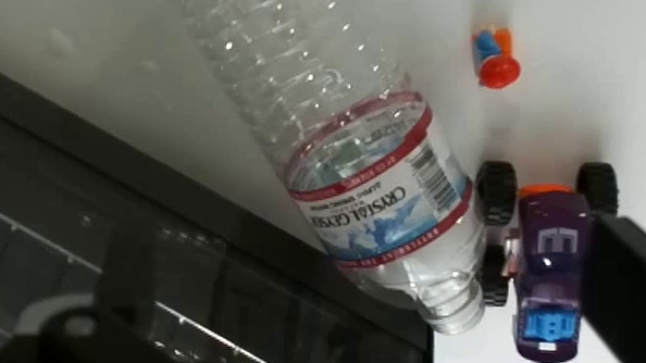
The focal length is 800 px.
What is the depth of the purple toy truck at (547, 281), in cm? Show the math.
True span ~ 7.3 cm
Endpoints: (547, 185), (547, 362)
Span in pixels = 362 - 185 = 177 px
Depth = focal length * true span / span in pixels = 800 * 7.3 / 177 = 33.0 cm
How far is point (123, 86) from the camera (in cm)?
37.0
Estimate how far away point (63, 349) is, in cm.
10.9
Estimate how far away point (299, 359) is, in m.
0.31
